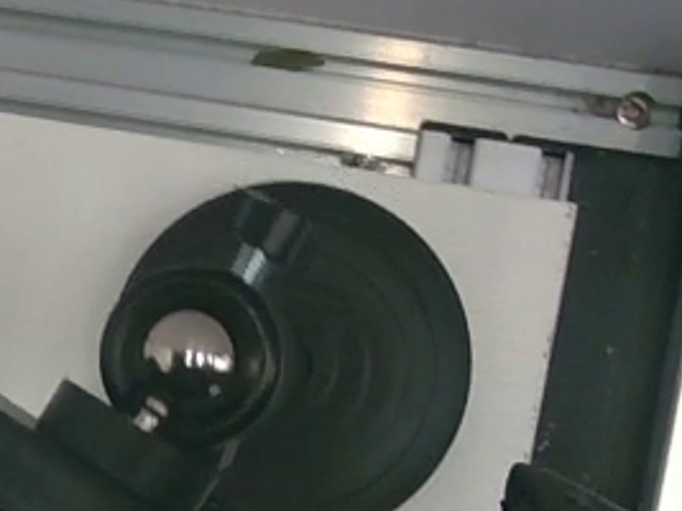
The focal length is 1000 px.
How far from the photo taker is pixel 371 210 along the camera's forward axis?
30.6 centimetres

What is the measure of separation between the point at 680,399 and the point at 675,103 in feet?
0.313

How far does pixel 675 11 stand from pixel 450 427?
0.135 metres

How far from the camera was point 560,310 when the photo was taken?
0.318 meters

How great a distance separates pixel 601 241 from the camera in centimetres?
32.2

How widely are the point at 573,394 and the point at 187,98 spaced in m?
0.153

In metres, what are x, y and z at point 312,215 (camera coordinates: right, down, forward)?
(-0.009, -0.011, 0.307)

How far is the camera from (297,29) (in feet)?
1.093

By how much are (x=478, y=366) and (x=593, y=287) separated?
4.5 centimetres

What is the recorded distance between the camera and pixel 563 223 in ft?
1.030

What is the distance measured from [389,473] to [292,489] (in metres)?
0.030

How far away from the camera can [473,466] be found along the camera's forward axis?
305 mm

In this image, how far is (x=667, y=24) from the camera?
31.5cm

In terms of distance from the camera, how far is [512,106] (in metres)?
0.333

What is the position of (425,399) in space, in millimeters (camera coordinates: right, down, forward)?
(25, 43, 299)

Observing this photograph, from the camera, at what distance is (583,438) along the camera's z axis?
1.028 feet

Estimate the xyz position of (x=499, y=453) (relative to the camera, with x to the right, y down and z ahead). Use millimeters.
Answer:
(48, 61, 306)

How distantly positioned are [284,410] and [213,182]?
74 mm
